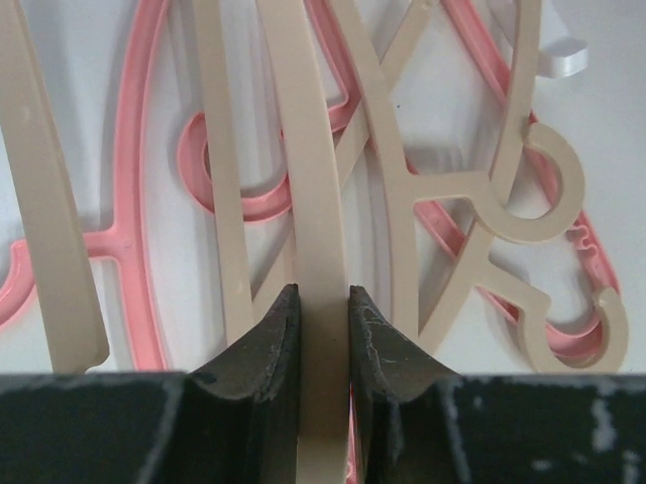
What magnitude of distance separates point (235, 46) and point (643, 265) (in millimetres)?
318

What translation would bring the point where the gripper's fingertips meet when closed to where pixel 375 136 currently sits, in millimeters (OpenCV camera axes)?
(31, -83, 115)

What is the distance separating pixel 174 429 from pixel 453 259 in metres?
0.260

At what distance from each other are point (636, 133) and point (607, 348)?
0.541ft

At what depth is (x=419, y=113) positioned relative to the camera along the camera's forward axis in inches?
11.43

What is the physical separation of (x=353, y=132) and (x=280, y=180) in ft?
0.177

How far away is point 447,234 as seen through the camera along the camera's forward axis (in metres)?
0.277

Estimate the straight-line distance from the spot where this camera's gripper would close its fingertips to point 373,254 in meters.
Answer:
0.124

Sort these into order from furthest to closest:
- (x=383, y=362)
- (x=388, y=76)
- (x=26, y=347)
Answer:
(x=388, y=76), (x=26, y=347), (x=383, y=362)

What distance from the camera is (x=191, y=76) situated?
26.9cm

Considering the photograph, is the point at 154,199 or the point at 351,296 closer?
the point at 351,296

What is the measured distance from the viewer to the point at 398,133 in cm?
26.8

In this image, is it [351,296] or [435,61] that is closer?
[351,296]

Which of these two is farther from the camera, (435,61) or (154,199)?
(435,61)

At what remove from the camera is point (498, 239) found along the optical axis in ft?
0.933

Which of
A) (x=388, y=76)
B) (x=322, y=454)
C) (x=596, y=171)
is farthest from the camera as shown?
(x=596, y=171)

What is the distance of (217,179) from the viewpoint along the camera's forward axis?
0.847 feet

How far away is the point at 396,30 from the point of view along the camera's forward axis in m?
0.294

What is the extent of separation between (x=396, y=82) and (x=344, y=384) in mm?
225

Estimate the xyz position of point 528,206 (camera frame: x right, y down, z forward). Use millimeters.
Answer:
(140, -24, 291)

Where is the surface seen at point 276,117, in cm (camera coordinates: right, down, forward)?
(-2.9, -7.8, 27.2)

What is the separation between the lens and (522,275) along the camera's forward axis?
284 millimetres

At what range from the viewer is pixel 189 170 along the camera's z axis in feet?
0.845

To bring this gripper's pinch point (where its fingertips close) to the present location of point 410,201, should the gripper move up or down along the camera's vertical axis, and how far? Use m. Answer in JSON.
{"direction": "up", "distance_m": 0.044}

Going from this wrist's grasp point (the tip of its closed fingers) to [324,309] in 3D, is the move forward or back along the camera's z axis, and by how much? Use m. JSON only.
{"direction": "back", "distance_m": 0.023}

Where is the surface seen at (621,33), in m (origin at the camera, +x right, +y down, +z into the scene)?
(0.233, -0.163, 0.332)

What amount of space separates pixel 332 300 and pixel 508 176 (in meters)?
0.202
